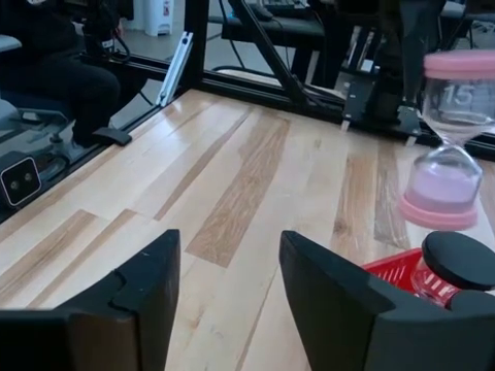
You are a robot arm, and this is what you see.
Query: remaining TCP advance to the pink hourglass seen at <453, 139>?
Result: 0.076 m.
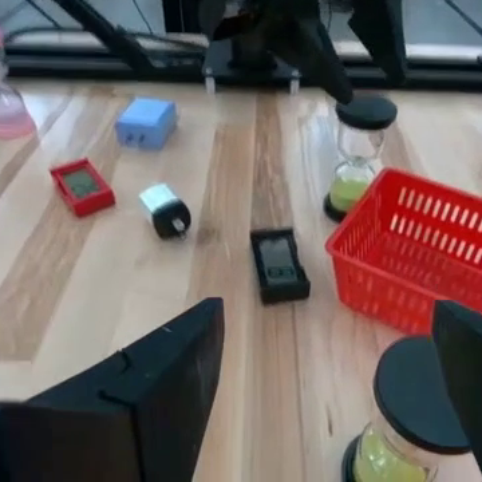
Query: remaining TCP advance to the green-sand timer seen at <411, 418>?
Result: 0.025 m.
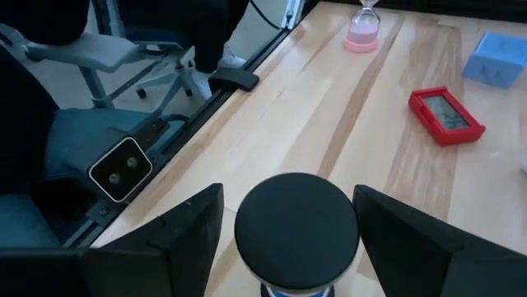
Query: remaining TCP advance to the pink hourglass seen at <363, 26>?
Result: 0.269 m.
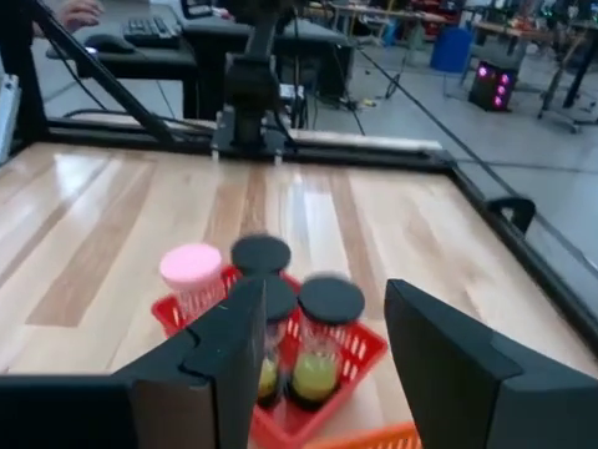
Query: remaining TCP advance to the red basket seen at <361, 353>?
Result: 0.165 m.
